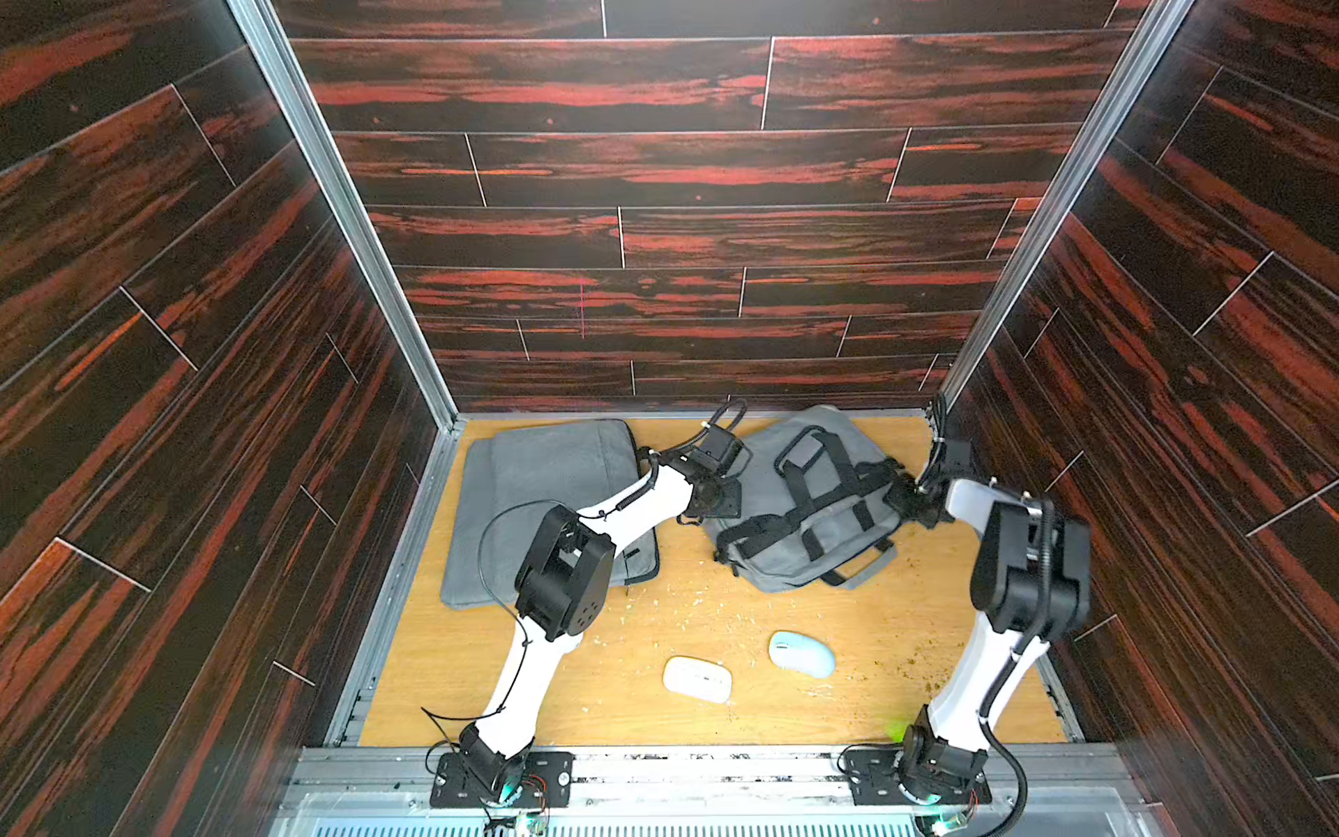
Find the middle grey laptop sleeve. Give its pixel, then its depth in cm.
(559, 461), 104.3 cm
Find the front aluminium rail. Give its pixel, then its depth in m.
(624, 793), 0.745 m
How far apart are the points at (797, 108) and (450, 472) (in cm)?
92.8
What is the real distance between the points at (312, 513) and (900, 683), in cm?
98.6
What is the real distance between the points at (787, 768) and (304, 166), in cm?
119.3
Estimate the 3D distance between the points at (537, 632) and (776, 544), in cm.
50.0
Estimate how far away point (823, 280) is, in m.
0.957
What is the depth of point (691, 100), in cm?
74.4
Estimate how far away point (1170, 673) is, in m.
0.680
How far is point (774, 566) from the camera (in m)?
0.920
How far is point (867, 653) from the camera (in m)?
0.878
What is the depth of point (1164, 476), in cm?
68.0
